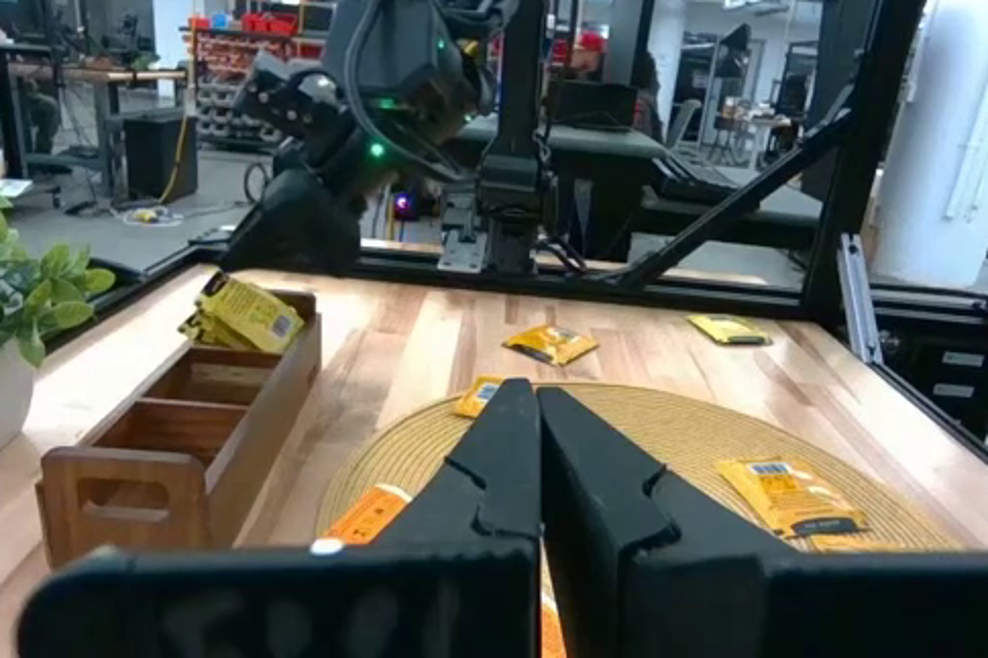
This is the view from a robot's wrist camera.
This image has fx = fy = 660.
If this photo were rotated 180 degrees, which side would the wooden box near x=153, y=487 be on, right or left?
right
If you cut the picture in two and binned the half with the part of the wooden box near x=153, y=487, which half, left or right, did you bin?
left
